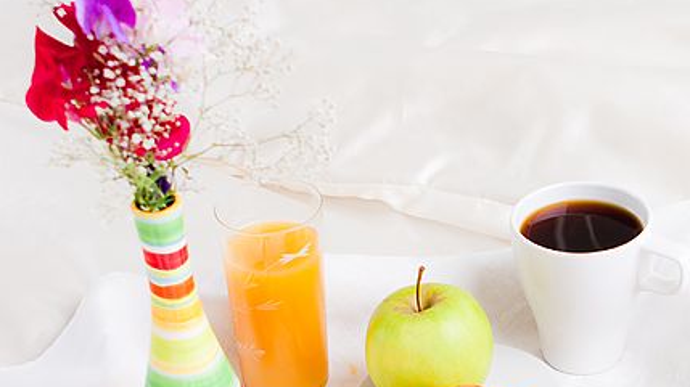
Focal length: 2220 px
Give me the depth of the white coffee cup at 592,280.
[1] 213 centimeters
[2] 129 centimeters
2
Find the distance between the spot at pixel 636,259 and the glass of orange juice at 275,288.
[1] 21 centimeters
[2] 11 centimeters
1
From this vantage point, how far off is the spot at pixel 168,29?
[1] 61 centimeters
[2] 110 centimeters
2
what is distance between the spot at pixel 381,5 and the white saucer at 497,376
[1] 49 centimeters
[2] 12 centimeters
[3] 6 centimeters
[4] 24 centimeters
1
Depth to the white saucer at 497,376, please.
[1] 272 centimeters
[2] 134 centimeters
2
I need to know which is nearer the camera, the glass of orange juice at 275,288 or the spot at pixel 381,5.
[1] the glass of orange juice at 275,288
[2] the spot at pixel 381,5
1
